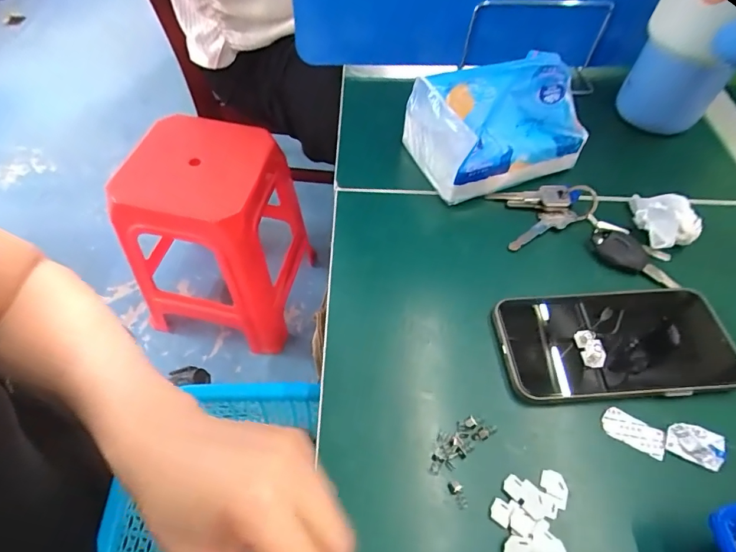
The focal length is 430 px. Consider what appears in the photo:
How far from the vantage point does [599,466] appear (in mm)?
274

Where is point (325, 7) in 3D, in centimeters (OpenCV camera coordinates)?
(-4.3, -26.4, 42.6)

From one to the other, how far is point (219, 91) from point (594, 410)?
36.87 inches

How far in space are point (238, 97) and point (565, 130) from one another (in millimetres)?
747

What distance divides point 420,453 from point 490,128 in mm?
256

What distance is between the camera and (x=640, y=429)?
0.948ft

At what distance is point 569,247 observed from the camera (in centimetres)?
37.5

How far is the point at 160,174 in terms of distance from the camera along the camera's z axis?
0.951 metres

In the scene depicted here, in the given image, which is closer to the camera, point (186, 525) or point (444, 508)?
point (186, 525)

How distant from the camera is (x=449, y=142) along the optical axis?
361 millimetres

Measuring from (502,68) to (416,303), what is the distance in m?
0.206

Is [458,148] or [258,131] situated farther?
[258,131]

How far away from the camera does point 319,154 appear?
919mm

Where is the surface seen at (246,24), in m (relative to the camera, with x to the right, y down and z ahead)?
(-0.224, -0.463, 0.791)

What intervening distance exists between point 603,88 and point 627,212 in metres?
0.196

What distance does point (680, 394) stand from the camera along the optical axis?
29.4 cm

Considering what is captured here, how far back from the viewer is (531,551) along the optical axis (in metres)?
0.241

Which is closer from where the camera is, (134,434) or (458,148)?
(134,434)

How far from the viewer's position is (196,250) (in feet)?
3.812

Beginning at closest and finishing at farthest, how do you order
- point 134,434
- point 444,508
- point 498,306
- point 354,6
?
point 134,434 → point 444,508 → point 498,306 → point 354,6

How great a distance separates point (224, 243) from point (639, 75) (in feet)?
2.139

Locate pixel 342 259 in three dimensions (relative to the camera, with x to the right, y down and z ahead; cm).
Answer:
(-2.2, -1.4, 36.0)

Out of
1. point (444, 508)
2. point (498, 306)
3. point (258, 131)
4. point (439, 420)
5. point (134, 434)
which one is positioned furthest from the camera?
point (258, 131)
